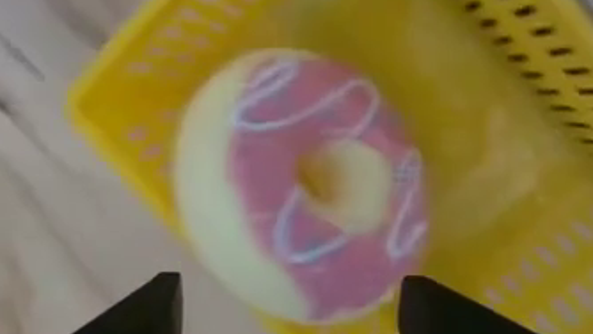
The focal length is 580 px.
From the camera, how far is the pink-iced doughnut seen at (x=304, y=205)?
15.2 centimetres
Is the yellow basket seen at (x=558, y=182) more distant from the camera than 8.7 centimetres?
yep
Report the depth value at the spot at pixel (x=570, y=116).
18.6 centimetres
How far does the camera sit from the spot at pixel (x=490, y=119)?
20.2 centimetres
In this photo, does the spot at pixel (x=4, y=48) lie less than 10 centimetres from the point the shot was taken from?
nope
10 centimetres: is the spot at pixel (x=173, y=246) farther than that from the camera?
yep
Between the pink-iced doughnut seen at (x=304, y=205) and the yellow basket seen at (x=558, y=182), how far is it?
10.2 centimetres
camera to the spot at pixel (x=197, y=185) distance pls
14.6 centimetres
